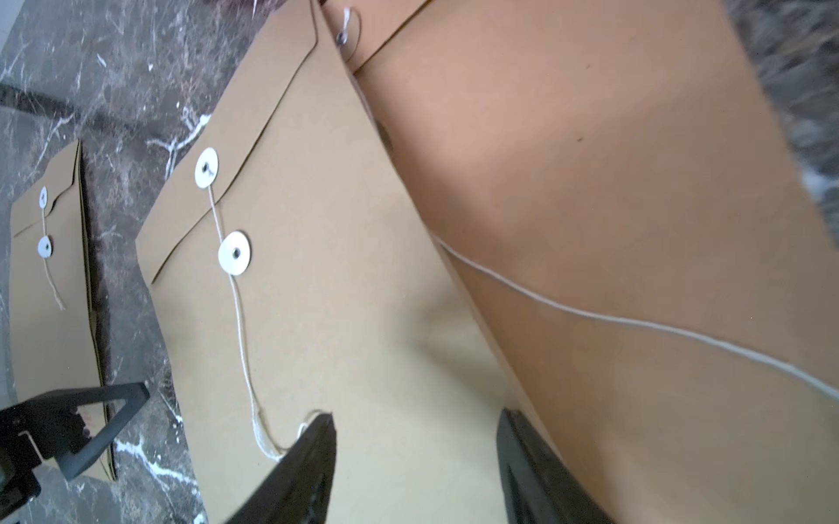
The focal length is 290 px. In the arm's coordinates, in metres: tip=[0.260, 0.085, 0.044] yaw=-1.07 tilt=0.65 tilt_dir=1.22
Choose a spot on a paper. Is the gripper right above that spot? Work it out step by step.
Paper: at (365, 343)
Where the gripper would land: (448, 396)
Offset right in the image ≈ -0.043 m
Offset up in the image ≈ 0.015 m
Image right, in the arm's axes = (cos(yaw), sin(yaw)) = (cos(-1.07), sin(-1.07)) = (0.480, -0.877)
Image up, in the arm's axes = (-sin(yaw), cos(yaw)) = (0.877, 0.480)
Move = offset right · image right + offset up · image up = -0.043 · (0.480, -0.877) + 0.015 · (0.877, 0.480) = (-0.007, 0.045) m
Target = tip + move = (0.260, 0.085) + (-0.007, 0.045) = (0.253, 0.130) m
Length of the move = √((-0.007)² + 0.045²) = 0.046 m
Lined up (within 0.02 m)? 0.046 ≥ 0.02, so no
